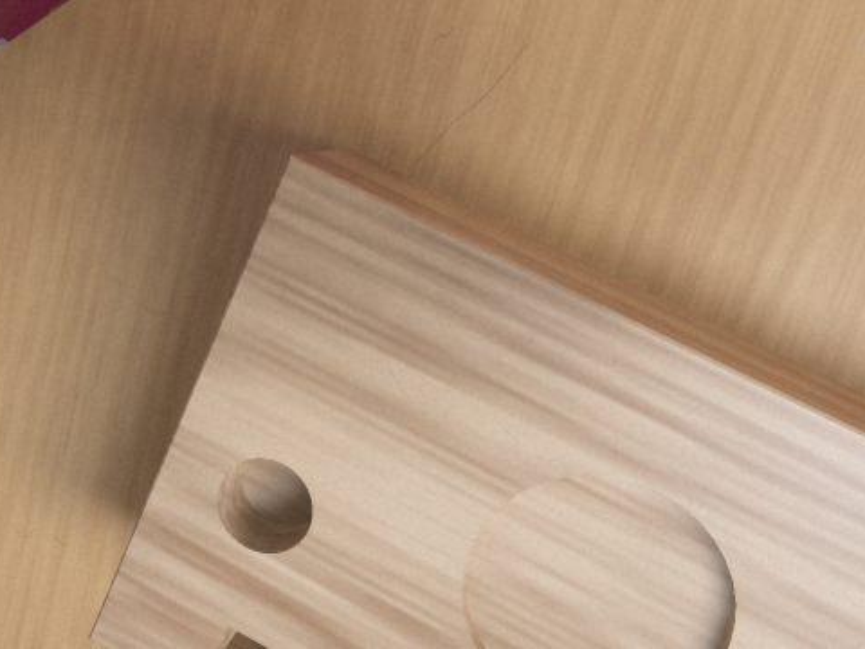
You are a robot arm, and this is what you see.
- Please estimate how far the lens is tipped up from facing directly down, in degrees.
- 14°
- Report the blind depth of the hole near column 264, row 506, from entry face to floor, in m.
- 0.012 metres
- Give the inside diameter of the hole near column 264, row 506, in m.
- 0.016 metres
